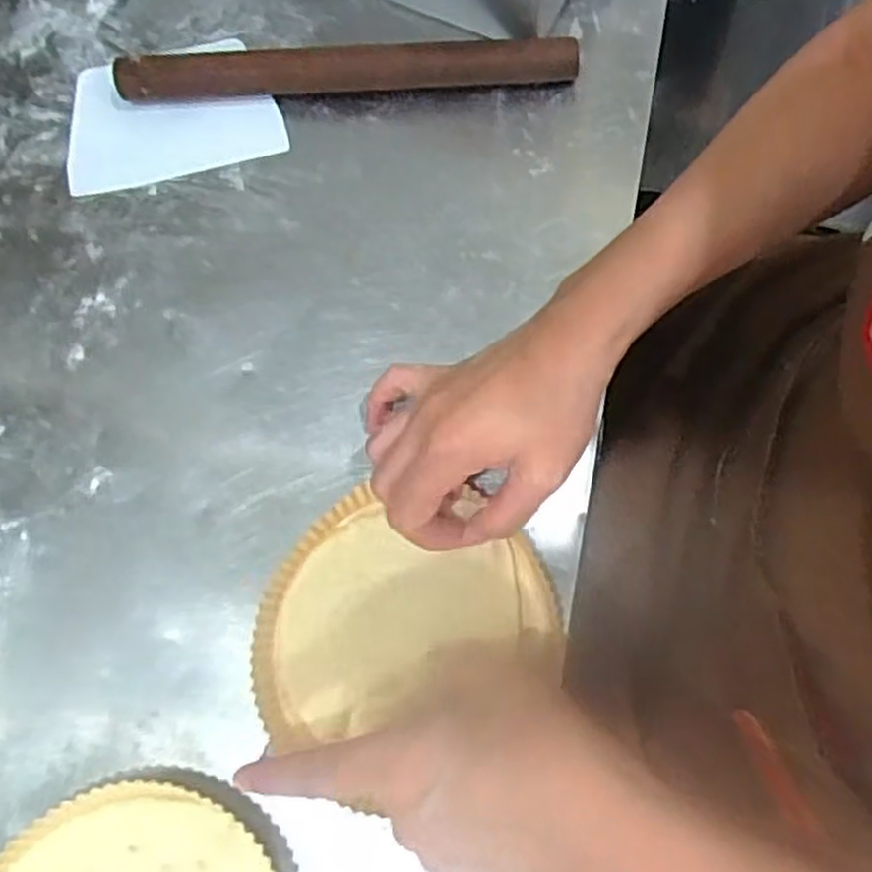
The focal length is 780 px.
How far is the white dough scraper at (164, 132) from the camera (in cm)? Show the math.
Opposite edges: (66, 159), (285, 123)
True size: about 14.2 cm
Apparent size = sqrt((285 - 66)^2 + (159 - 123)^2) = 222 px
Depth = focal length * true size / apparent size = 780 * 14.2 / 222 = 49.9 cm
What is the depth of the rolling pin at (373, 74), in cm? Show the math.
Opposite edges: (112, 79), (579, 59)
True size: about 29.8 cm
Apparent size = sqrt((579 - 112)^2 + (79 - 59)^2) = 467 px
Depth = focal length * true size / apparent size = 780 * 29.8 / 467 = 49.8 cm
